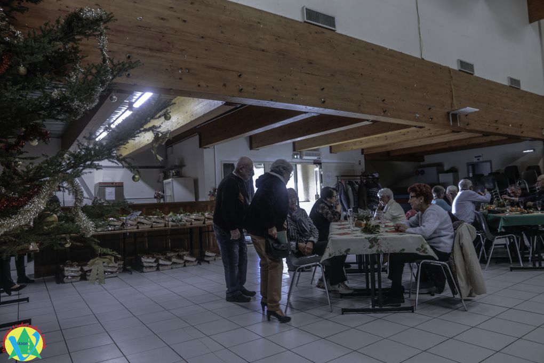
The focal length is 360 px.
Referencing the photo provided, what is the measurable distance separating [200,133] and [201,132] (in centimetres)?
9

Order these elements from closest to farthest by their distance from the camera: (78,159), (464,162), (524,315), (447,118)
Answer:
1. (78,159)
2. (524,315)
3. (447,118)
4. (464,162)

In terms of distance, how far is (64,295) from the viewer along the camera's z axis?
4.95 meters

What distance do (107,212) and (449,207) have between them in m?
5.72

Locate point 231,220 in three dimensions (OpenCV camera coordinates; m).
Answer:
(-0.45, 0.43, 3.96)

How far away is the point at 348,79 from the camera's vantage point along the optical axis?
5.48 metres

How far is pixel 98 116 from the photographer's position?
486 centimetres

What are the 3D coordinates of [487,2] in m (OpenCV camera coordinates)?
(5.08, -4.20, 8.40)

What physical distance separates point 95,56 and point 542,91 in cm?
1126

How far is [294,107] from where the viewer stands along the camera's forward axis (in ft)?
16.1

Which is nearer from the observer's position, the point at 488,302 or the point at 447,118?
the point at 488,302

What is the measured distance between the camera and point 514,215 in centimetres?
502

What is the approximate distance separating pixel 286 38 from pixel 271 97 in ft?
3.07

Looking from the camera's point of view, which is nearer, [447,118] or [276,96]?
[276,96]

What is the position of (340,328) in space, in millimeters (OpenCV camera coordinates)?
(610, 1313, 3199)

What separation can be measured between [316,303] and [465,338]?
5.11 feet

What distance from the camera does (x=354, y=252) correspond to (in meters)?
3.39

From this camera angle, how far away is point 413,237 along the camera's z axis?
132 inches

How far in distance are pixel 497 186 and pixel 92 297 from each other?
1167cm

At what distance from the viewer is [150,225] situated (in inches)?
257

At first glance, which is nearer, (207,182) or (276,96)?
(276,96)

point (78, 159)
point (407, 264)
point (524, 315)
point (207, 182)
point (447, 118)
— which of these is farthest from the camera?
point (207, 182)

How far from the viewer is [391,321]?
3.29m
